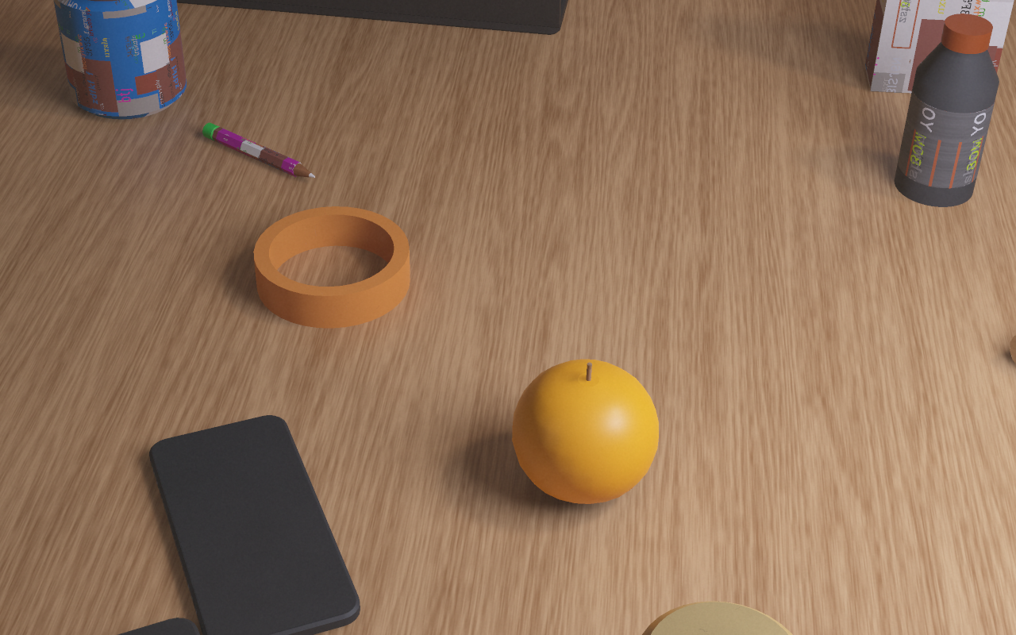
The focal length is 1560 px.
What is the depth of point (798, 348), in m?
0.92
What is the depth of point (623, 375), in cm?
79.4
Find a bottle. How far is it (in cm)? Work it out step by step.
Position in the image: (948, 116)
Edge pixels: (928, 205), (971, 14)
Apparent size = sqrt((971 - 928)^2 + (205 - 14)^2) = 196 px
True size: about 12.8 cm
Depth = focal length * true size / apparent size = 1560 * 12.8 / 196 = 101.9 cm
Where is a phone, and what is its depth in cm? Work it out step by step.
Position in the image: (252, 532)
Edge pixels: (178, 555), (322, 511)
Apparent size = sqrt((322 - 178)^2 + (555 - 511)^2) = 151 px
True size: about 7.5 cm
Depth = focal length * true size / apparent size = 1560 * 7.5 / 151 = 77.5 cm
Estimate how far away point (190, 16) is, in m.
1.24
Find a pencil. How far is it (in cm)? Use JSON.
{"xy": [255, 151], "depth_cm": 106.6}
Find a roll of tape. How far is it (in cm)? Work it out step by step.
Position in the image: (338, 298)
Edge pixels: (255, 269), (409, 264)
Apparent size = sqrt((409 - 255)^2 + (269 - 264)^2) = 154 px
True size: about 9.2 cm
Depth = focal length * true size / apparent size = 1560 * 9.2 / 154 = 93.2 cm
